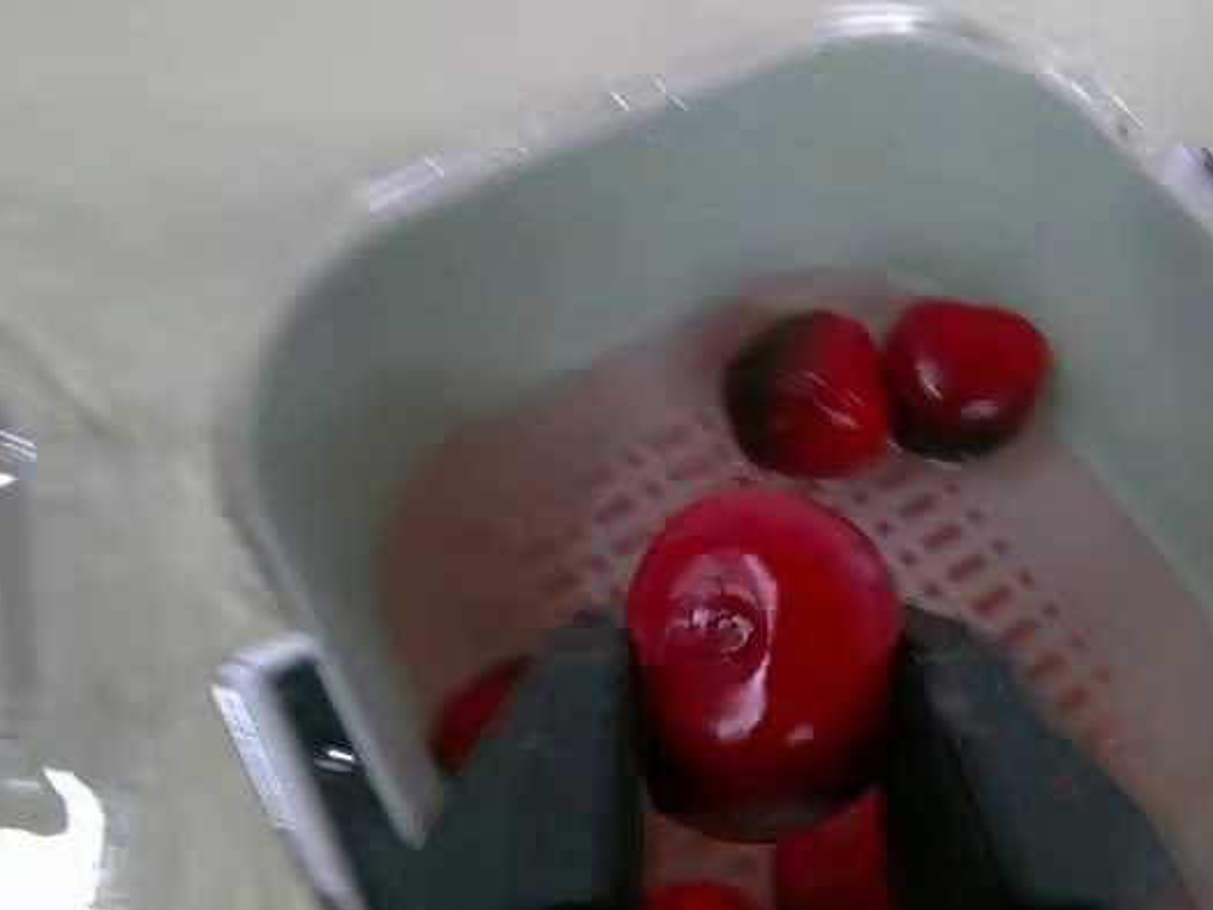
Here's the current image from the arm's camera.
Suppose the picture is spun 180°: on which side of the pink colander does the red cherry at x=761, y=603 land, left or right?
Right.
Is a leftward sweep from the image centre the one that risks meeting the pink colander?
No.
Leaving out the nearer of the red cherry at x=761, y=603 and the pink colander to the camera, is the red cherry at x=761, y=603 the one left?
No.
